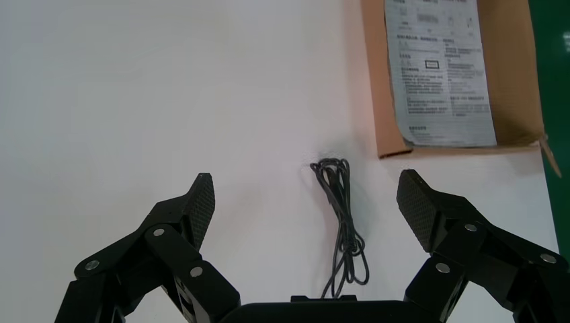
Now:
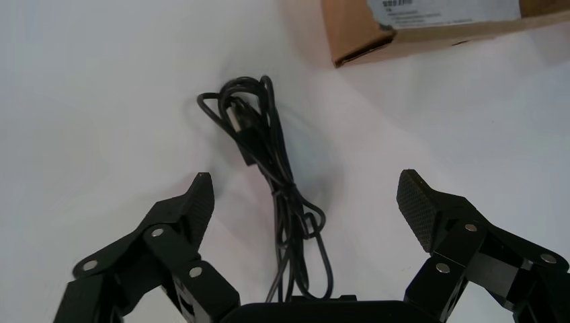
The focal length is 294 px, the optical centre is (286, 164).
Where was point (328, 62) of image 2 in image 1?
[375, 156]
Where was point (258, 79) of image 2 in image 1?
[340, 159]
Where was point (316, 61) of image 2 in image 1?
[369, 154]
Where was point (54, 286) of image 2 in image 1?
[222, 248]
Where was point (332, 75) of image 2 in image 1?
[377, 163]
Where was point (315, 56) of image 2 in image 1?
[368, 152]
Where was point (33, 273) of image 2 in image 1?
[215, 238]
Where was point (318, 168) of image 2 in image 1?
[363, 215]
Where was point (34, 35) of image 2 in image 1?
[244, 126]
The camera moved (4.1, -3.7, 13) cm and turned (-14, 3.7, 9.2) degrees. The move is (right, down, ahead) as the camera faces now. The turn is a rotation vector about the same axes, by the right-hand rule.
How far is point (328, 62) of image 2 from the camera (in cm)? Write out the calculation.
Match in image 1: (375, 156)
Lens distortion: small
Corrected for the turn = (375, 156) rotated by (14, -3.7, -9.2) degrees = (350, 70)
Shift in x = 350 - 328 = 22 px
Pixels from centre = 350 - 286 = 64 px
Depth = (focal length · move right - pixels from centre · move ahead) / shift = (294 · 4.1 - 64 · 13) / 22 = (1205.4 - 832) / 22 = 373.4 / 22 = 17.0 cm
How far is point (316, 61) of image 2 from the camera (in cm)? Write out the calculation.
Match in image 1: (369, 154)
Lens distortion: small
Corrected for the turn = (369, 154) rotated by (14, -3.7, -9.2) degrees = (343, 69)
Shift in x = 343 - 316 = 27 px
Pixels from centre = 343 - 286 = 57 px
Depth = (focal length · move right - pixels from centre · move ahead) / shift = (294 · 4.1 - 57 · 13) / 27 = (1205.4 - 741) / 27 = 464.4 / 27 = 17.2 cm
